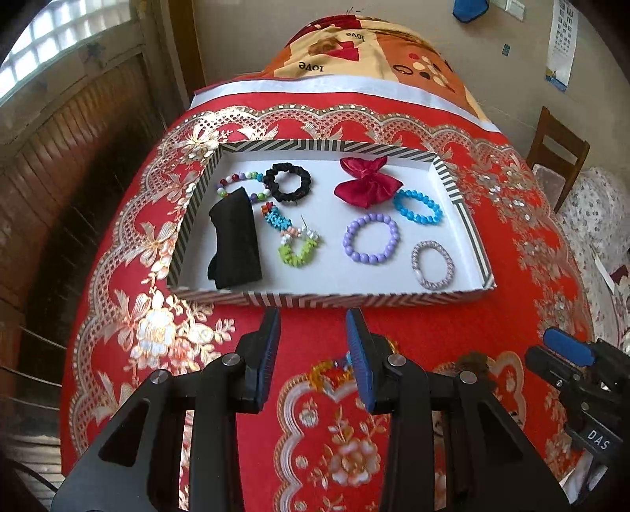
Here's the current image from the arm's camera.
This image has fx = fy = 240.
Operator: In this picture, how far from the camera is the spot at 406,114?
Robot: 0.378 meters
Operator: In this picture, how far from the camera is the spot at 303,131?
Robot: 0.363 meters
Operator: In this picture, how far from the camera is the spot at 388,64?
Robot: 0.415 meters
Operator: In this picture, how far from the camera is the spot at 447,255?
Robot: 0.250 meters
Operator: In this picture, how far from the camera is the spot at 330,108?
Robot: 0.373 meters
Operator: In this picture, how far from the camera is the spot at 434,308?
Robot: 0.228 meters
